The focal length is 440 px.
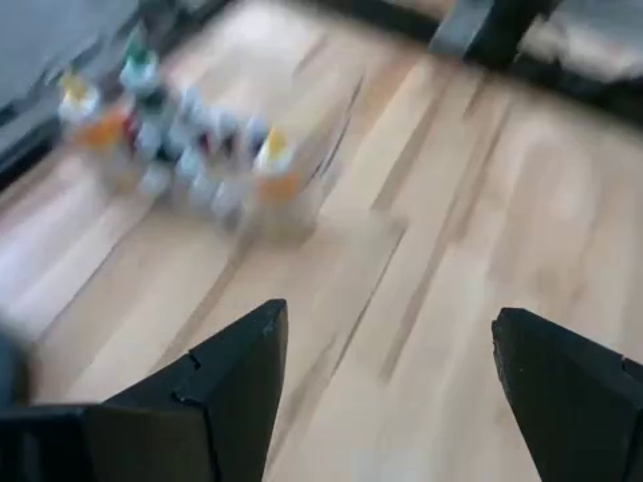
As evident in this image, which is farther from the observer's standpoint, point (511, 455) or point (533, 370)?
point (511, 455)

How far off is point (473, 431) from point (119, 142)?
394mm

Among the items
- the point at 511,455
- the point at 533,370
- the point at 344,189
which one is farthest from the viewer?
the point at 344,189

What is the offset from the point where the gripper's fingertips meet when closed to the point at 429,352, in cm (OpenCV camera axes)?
(7.5, 7.7, 26.2)

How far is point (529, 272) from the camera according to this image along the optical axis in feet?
1.366

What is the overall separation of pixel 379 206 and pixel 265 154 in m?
0.153

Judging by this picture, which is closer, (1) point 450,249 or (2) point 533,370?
(2) point 533,370

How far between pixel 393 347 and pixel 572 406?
12.17 inches

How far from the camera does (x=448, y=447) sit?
0.331 meters

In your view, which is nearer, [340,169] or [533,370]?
[533,370]

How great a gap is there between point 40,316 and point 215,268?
0.143m

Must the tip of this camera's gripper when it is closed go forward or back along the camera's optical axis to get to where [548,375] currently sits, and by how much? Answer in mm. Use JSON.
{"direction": "back", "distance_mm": 31}

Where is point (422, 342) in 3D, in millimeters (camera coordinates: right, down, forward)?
(89, 89, 375)

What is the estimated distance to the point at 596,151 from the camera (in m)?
0.509

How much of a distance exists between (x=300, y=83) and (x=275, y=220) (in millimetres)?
225

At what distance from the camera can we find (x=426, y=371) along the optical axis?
0.362m

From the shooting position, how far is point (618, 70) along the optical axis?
1.954ft

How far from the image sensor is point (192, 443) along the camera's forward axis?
0.186 feet

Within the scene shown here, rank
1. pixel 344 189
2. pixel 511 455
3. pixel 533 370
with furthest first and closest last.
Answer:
pixel 344 189
pixel 511 455
pixel 533 370

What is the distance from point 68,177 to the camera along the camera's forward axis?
451mm

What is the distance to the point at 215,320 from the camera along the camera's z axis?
1.244 feet

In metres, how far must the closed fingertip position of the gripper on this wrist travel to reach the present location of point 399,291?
0.299

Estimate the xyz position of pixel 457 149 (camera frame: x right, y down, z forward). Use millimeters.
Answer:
(160, -108, 499)

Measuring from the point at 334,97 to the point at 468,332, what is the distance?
0.323m

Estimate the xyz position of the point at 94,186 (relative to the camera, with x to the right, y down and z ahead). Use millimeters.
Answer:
(-224, -54, 446)

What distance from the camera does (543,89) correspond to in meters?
0.551

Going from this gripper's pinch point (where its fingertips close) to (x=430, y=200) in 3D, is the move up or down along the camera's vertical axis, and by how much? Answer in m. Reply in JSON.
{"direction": "up", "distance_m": 0.064}
